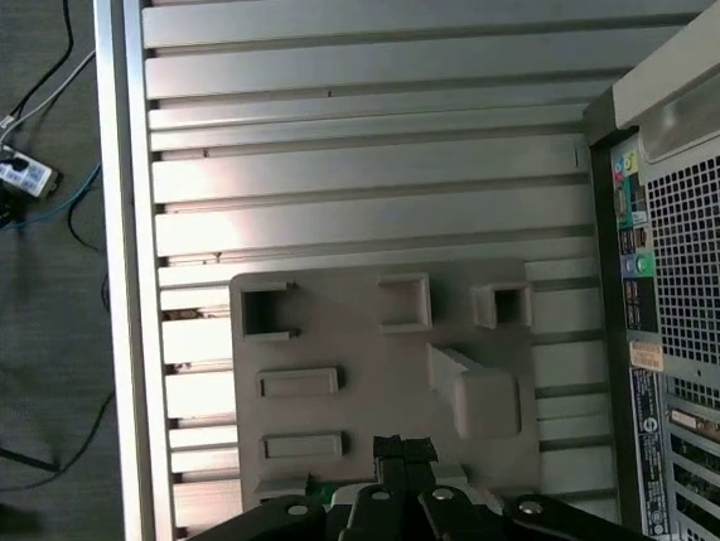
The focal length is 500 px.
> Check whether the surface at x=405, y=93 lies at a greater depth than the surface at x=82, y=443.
no
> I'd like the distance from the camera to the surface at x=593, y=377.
36.9 centimeters
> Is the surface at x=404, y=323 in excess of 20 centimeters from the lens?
yes
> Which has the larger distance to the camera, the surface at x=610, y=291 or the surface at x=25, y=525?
the surface at x=25, y=525
